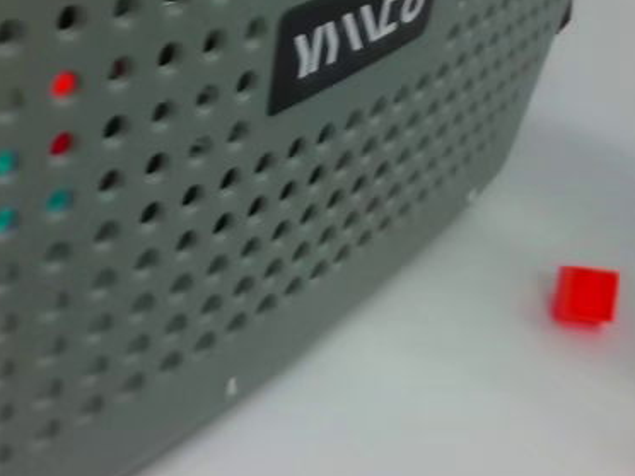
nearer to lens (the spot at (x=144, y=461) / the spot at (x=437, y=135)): The spot at (x=144, y=461)
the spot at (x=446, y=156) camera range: 11.4 inches
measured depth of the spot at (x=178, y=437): 9.2 inches
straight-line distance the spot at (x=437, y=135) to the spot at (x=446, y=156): 0.6 inches
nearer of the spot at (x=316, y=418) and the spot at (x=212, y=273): The spot at (x=212, y=273)
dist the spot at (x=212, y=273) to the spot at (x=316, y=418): 2.8 inches
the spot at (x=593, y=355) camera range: 12.2 inches
